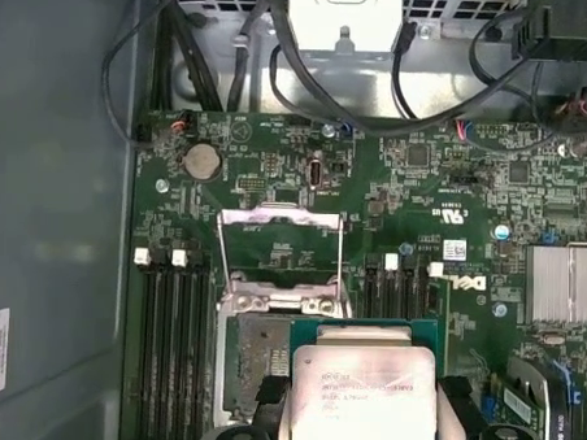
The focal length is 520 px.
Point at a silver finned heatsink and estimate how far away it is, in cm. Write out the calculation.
Position in the image: (568, 278)
Edge pixels: (569, 247), (569, 322)
Size in the image = 322 - 247 = 75 px
Real size ≈ 4.1 cm
Depth = focal length * real size / size in the image = 520 * 4.1 / 75 = 28.4 cm
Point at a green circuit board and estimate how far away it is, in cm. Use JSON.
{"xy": [461, 212], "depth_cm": 29.4}
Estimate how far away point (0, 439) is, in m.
0.19
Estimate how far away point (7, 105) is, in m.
0.18
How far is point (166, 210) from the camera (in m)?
0.29
